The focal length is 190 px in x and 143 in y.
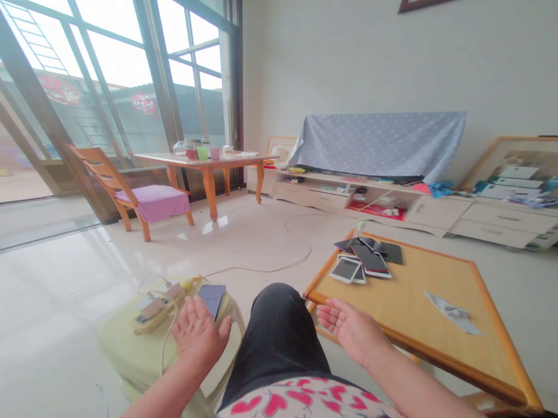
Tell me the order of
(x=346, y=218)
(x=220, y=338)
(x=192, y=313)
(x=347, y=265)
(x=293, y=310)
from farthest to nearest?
1. (x=346, y=218)
2. (x=347, y=265)
3. (x=293, y=310)
4. (x=192, y=313)
5. (x=220, y=338)

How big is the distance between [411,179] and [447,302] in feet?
6.725

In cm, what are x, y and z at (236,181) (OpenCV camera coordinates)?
(-71.9, -60.5, 301.0)

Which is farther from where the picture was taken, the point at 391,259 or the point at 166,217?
the point at 166,217

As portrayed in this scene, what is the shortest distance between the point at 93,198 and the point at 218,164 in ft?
4.334

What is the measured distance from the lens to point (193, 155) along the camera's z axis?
56.97 inches

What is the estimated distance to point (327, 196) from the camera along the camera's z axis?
2.255 m

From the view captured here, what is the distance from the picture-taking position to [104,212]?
1.741 m

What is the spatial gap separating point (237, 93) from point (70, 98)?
2032 millimetres

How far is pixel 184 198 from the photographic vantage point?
145.7cm

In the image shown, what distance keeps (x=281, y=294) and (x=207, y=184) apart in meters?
1.391

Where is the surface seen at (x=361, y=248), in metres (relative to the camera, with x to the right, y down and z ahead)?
(0.323, 0.208, 0.759)

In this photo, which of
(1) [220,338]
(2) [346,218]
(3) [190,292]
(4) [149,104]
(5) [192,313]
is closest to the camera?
(1) [220,338]

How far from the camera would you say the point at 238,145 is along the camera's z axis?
2.684 metres

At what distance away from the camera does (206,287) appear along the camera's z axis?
1.764 feet

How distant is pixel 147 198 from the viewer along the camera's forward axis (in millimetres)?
1346

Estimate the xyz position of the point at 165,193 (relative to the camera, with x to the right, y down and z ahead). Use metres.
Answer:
(-0.955, -0.174, 1.487)

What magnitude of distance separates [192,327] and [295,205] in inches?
82.82

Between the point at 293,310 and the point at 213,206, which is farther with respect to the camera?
the point at 213,206

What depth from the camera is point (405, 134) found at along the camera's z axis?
1795 millimetres

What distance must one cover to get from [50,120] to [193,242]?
1446 millimetres

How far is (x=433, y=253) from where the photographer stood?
30.99 inches

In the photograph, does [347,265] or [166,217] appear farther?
[166,217]
